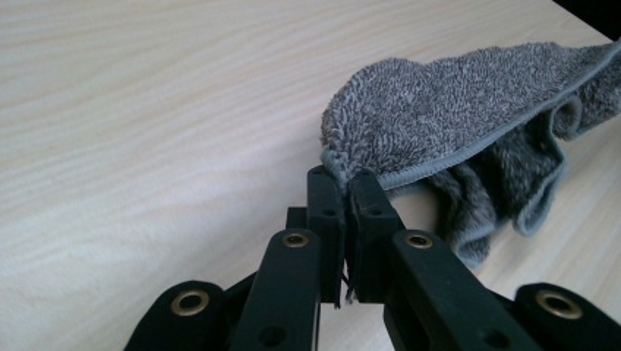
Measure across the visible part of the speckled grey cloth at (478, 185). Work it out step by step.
Physical size ≈ 11.4 cm
Opposite edges: (466, 54), (485, 256)
Size in pixels = √((485 - 466)² + (256 - 54)²) = 203 px
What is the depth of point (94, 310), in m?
0.134
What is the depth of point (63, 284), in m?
0.137
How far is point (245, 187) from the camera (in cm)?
18.0
